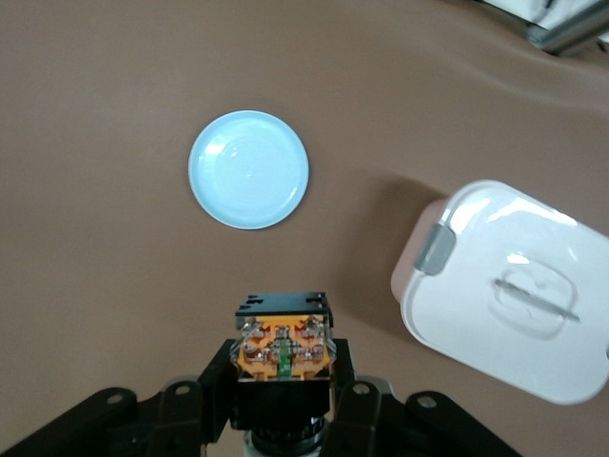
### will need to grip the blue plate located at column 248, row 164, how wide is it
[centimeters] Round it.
Something like 19 cm.

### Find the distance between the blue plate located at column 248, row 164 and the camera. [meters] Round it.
About 0.59 m from the camera.

